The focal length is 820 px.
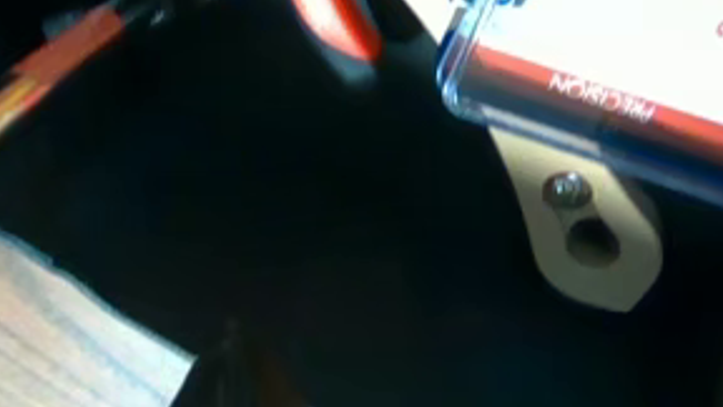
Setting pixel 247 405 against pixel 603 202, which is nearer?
pixel 247 405

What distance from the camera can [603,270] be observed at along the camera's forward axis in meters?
0.182

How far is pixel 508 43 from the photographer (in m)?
0.151

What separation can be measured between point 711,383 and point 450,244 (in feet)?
0.184

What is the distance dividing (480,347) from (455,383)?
0.042 ft

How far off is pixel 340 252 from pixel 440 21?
0.171ft

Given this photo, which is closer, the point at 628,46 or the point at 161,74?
the point at 628,46

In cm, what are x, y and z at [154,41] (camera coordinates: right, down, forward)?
(-5.1, -4.0, 19.3)

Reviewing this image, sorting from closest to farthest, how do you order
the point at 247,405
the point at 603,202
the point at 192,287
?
the point at 247,405, the point at 192,287, the point at 603,202

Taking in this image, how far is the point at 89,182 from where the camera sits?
162mm

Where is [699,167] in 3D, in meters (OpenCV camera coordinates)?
(0.062, -0.007, 0.163)

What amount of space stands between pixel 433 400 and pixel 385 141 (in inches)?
2.46

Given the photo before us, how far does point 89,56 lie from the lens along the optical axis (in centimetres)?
14.7

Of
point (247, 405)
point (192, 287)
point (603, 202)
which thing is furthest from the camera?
point (603, 202)

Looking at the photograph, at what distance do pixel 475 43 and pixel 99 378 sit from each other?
0.188 metres

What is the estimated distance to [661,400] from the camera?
17.3 cm

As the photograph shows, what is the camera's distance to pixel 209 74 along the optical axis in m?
0.194

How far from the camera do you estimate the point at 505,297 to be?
0.184m

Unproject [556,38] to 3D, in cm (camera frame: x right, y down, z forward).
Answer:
(3.4, -3.0, 15.1)

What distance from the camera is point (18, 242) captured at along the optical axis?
0.476ft

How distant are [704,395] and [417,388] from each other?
52 millimetres

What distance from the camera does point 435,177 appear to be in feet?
0.631

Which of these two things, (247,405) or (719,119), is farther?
(719,119)
